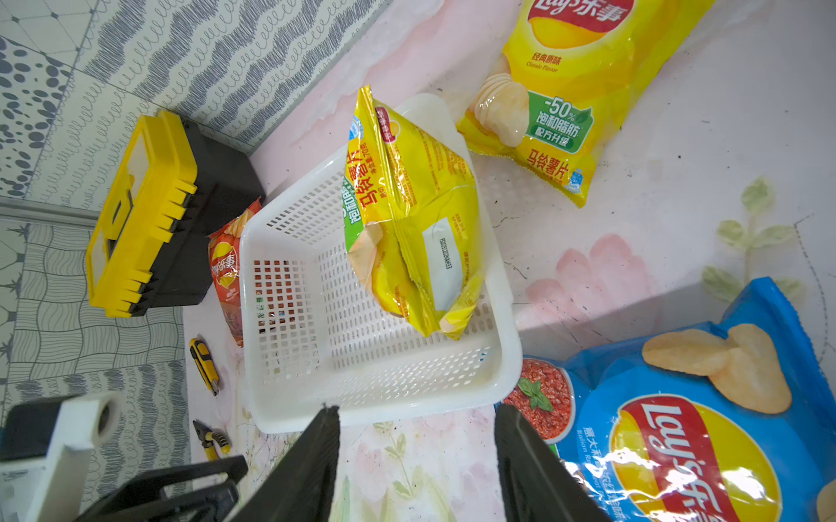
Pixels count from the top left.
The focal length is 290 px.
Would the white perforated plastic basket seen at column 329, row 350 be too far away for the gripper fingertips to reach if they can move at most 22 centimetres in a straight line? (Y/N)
Y
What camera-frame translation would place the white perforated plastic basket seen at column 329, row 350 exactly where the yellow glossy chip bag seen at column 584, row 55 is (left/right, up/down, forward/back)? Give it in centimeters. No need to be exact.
right 27 / up 29 / back 20
